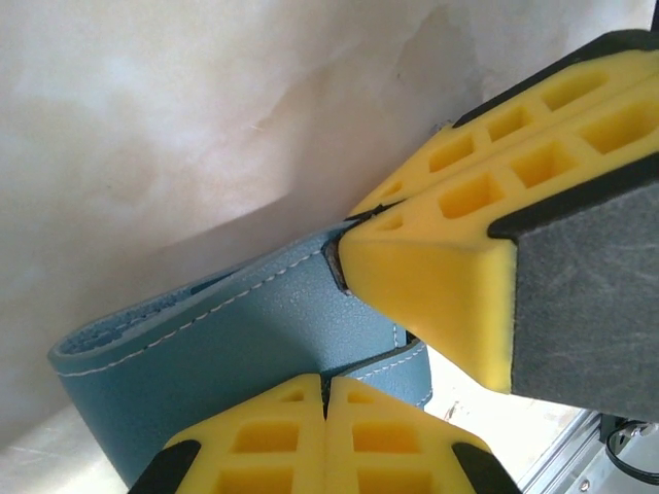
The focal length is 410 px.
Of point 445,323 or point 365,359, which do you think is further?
point 365,359

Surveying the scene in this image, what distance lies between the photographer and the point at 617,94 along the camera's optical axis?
0.214ft

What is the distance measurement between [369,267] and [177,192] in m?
0.04

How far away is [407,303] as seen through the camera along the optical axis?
0.08m

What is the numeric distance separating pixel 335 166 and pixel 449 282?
1.69 inches

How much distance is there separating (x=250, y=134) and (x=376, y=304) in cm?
4.4

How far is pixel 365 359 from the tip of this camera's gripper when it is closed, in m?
0.01

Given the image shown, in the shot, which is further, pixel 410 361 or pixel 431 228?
pixel 410 361

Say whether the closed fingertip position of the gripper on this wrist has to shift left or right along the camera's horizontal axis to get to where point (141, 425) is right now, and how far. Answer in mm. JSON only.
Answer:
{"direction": "left", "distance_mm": 34}

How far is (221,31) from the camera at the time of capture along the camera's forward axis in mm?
73

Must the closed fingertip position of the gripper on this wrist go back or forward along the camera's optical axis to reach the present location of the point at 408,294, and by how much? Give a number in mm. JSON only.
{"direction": "back", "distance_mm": 18}

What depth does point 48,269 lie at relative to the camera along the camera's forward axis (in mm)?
70

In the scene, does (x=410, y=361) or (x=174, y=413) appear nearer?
(x=174, y=413)

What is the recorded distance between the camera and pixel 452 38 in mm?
101

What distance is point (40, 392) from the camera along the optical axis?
7.6 cm

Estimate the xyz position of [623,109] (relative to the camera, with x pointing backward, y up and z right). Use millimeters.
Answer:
(-61, 22, 46)

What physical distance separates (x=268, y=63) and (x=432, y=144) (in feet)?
0.13

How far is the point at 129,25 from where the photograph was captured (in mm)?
65

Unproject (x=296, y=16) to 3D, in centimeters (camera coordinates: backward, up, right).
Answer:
(-7.9, 4.6, -0.5)

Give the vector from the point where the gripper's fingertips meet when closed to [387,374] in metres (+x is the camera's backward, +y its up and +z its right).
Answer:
(-0.013, 0.002, 0.016)

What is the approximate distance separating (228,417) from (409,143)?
0.08 metres

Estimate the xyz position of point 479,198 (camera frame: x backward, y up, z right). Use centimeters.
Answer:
(-7.3, 1.0, 2.8)

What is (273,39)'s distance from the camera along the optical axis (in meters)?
0.08

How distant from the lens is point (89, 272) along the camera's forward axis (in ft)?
0.24

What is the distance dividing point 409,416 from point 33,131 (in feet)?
0.26
